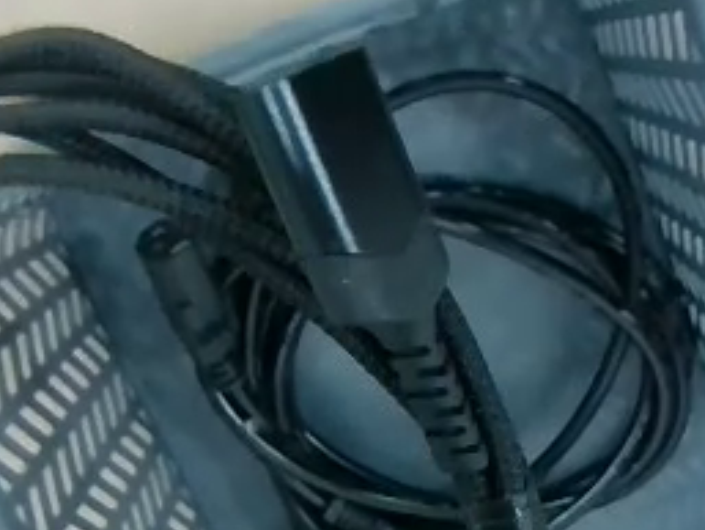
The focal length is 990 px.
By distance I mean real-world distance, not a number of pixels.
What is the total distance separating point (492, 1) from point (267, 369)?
14.7 centimetres

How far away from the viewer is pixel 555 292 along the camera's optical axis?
353 mm

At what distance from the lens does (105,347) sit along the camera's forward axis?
35.7 centimetres

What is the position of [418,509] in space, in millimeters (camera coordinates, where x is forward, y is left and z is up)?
(344, -22, -86)

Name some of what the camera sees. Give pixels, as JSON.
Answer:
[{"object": "coiled cable", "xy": [187, 201]}]

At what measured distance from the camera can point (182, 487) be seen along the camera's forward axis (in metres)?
0.37

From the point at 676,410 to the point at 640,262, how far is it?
0.06 meters

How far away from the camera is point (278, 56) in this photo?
0.748 feet

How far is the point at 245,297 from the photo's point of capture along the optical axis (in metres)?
0.34

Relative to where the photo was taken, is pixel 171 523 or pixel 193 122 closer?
pixel 193 122

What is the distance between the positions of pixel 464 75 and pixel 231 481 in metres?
0.17

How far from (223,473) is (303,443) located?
0.04m

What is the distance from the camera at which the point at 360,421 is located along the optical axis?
37.0 centimetres

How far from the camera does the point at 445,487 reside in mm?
372

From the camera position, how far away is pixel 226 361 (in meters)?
0.33

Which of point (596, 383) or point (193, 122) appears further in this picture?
point (596, 383)

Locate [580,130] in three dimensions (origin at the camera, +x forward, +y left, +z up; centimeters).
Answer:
(31.7, -7.3, 4.4)
